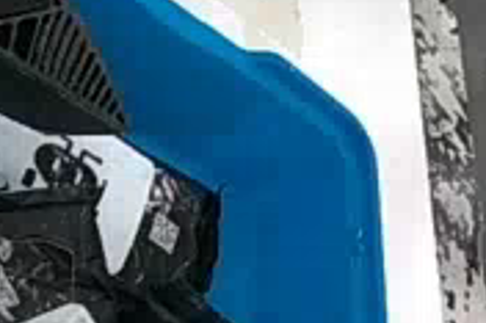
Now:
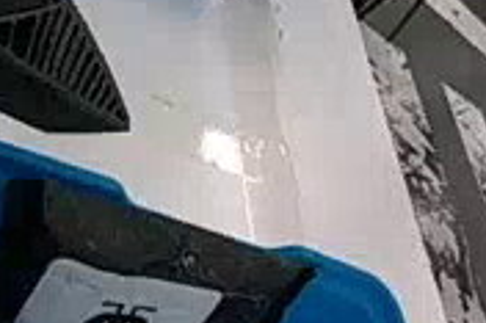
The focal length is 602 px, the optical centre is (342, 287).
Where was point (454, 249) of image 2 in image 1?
[468, 222]
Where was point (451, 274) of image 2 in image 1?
[461, 246]
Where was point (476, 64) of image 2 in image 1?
out of view
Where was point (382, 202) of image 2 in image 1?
[390, 97]
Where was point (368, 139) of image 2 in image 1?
[389, 35]
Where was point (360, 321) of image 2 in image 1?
[332, 159]
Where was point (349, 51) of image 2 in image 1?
out of view
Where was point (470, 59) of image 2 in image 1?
out of view
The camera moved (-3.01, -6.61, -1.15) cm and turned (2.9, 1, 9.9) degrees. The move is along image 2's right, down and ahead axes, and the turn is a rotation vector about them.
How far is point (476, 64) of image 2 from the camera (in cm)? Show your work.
In image 1: out of view, so can't triangulate
Depth by eye ≈ 400.3 cm
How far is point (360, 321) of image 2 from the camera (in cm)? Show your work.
In image 1: (332, 159)
Lens distortion: small
Corrected for the turn = (332, 159) rotated by (-2.9, -1, -9.9) degrees = (303, 195)
Disparity in y = 195 − 321 = -126 px
Pixels from centre = 195 − 287 = -92 px
Depth = (focal length × move down − pixels from centre × move ahead) ÷ disparity = (602 × (-6.61) − (-92) × (-1.15)) ÷ (-126) = (-3979.22 − 105.8) ÷ (-126) = -4085.02 ÷ (-126) = 32.4 cm
